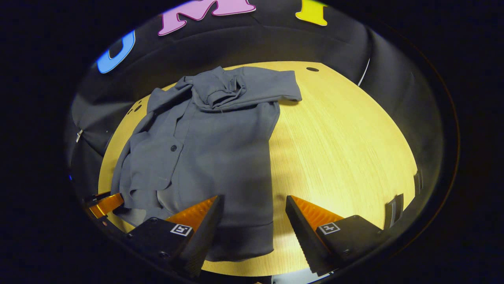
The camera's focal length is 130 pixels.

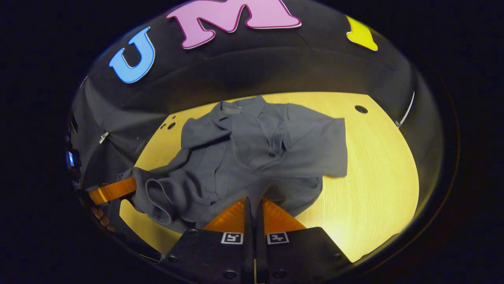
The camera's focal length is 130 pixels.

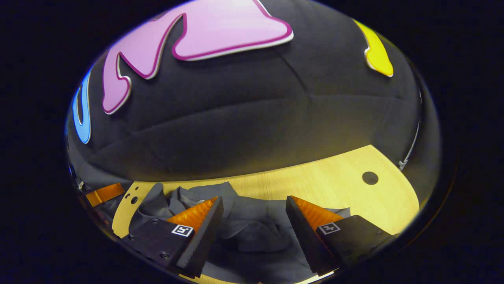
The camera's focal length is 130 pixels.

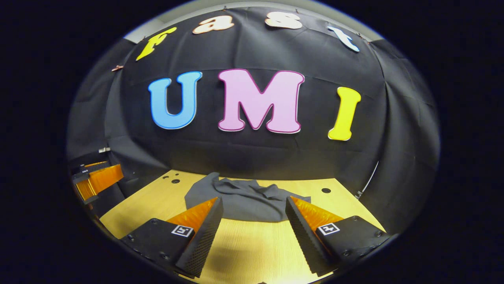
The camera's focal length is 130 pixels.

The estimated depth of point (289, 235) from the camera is 0.295 m.
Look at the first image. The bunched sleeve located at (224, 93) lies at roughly 0.261 m from the camera.
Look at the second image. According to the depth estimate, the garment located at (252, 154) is 0.265 m from the camera.
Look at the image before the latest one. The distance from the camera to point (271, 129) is 0.226 m.
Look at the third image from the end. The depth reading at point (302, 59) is 0.302 m.
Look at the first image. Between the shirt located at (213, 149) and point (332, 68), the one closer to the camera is the shirt located at (213, 149).
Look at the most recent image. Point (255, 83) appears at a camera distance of 0.451 m.
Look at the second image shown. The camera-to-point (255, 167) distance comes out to 0.263 m.
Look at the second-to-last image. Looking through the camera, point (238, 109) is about 0.183 m away.
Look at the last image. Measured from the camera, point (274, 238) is 0.290 m away.
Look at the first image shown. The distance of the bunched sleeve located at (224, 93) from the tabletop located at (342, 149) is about 0.279 m.
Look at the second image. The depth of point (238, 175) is 0.280 m.
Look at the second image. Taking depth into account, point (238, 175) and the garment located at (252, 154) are 0.069 m apart.
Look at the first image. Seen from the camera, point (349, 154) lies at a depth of 0.178 m.
